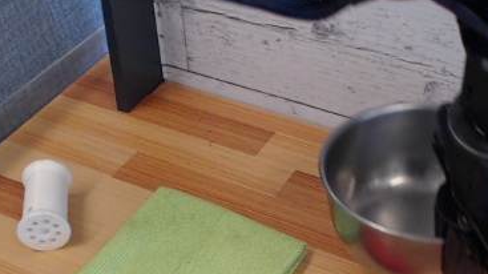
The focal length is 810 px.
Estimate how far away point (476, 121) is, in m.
0.304
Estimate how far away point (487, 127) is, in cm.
30.0
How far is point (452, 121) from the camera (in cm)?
30.9
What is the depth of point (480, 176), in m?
0.316
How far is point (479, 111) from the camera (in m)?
0.299
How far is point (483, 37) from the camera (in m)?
0.285
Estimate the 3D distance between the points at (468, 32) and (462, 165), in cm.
6.2
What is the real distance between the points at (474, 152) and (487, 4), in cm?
8.3
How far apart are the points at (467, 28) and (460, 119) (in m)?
0.036
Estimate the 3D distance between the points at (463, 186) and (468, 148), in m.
0.039
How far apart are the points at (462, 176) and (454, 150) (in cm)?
1.2
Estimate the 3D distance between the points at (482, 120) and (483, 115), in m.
0.003
